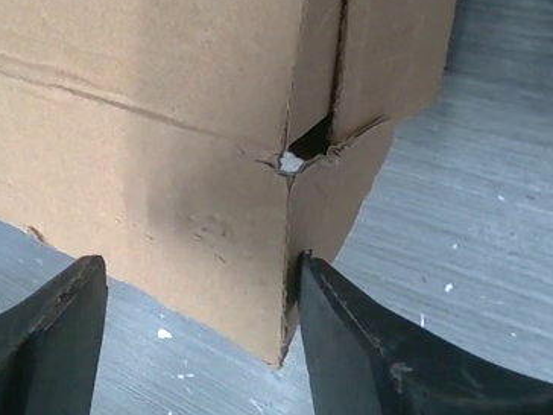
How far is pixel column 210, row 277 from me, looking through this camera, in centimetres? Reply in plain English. Measured from the camera, pixel column 210, row 277 is 15.3 centimeters away.
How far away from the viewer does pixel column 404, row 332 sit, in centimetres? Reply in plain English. The range from the camera to pixel column 404, row 332 is 9.6 centimeters.
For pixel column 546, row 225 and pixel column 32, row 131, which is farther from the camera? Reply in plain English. Ranking pixel column 546, row 225 and pixel column 32, row 131 by depth, the farther comes out as pixel column 546, row 225.
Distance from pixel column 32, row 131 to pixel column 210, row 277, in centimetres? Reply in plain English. The distance separating pixel column 210, row 277 and pixel column 32, row 131 is roughly 7.5 centimeters.
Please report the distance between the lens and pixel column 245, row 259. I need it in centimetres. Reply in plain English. From the viewpoint of this photo, pixel column 245, row 259 is 14.4 centimeters away.
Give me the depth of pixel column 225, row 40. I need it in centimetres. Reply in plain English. The depth of pixel column 225, row 40 is 12.7 centimeters.
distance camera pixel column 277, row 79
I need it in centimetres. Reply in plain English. Pixel column 277, row 79 sits 12.3 centimeters from the camera.
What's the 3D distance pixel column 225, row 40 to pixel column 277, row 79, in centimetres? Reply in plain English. The direct distance between pixel column 225, row 40 and pixel column 277, row 79 works out to 1.5 centimeters.
